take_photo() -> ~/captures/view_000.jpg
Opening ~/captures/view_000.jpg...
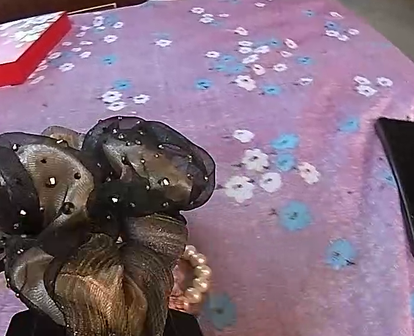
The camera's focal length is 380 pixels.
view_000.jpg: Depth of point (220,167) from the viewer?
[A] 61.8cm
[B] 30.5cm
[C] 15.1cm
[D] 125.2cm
[B] 30.5cm

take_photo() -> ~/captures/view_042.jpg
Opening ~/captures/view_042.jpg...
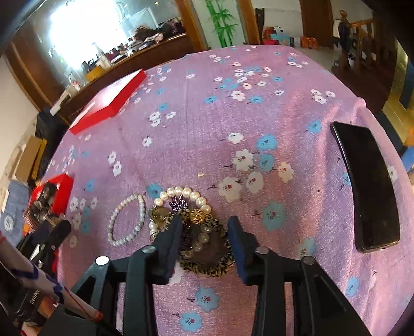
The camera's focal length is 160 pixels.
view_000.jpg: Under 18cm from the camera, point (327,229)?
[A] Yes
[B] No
[B] No

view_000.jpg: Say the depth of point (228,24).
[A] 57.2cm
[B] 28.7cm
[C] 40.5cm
[A] 57.2cm

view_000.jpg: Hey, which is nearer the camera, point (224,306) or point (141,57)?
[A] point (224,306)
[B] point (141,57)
[A] point (224,306)

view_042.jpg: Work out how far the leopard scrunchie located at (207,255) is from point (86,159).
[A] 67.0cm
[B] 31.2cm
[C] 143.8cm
[B] 31.2cm

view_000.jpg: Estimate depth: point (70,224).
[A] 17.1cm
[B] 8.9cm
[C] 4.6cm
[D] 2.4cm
[B] 8.9cm

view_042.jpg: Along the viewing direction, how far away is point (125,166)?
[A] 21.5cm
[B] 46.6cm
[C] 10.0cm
[A] 21.5cm

